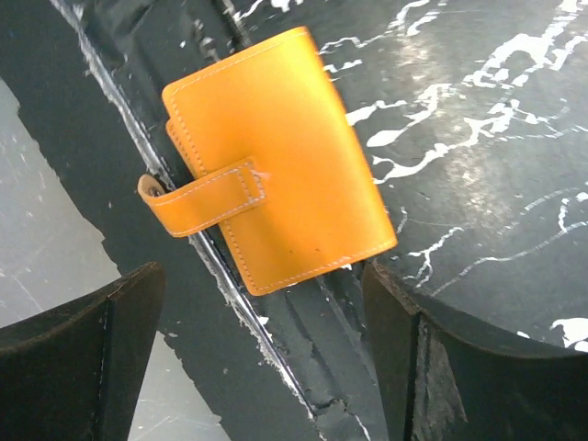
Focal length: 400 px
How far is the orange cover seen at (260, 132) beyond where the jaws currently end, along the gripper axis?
Approx. 6.0cm.

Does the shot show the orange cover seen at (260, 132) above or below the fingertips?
Above.

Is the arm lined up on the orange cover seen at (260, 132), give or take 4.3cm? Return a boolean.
True

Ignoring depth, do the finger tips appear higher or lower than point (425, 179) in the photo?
Lower.

